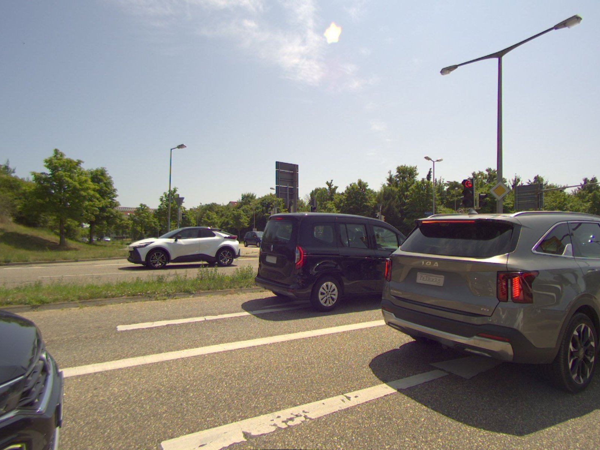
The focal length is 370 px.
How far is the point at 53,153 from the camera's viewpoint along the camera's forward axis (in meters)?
27.6

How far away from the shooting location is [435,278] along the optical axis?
394 centimetres

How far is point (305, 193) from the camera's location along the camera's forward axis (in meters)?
79.0

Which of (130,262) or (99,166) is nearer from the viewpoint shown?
(130,262)

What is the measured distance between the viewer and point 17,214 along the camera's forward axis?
1224 inches

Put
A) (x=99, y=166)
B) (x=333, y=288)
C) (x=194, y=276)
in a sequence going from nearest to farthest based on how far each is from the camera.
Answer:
(x=333, y=288) → (x=194, y=276) → (x=99, y=166)

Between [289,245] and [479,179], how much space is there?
6328cm

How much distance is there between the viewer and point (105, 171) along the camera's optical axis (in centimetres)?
3811

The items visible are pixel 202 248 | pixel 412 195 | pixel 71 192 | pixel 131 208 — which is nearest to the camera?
pixel 202 248

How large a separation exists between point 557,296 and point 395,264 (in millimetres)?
1470

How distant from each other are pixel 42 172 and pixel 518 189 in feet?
144

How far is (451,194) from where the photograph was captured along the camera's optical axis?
60.8m

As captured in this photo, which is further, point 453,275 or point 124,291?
point 124,291

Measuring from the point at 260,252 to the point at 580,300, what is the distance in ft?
16.2

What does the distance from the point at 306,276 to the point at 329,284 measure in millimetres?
457

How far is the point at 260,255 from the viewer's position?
284 inches

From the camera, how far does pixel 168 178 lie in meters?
25.7

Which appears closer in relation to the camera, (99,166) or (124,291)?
(124,291)

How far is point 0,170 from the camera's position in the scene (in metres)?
34.1

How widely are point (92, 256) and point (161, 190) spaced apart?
24.1 metres

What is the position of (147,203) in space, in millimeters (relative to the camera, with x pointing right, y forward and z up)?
(-21572, 51521, 2871)

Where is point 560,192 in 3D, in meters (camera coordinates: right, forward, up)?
(39.45, 57.36, 4.69)

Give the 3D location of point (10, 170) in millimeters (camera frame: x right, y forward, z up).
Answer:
(-30226, 37542, 5471)
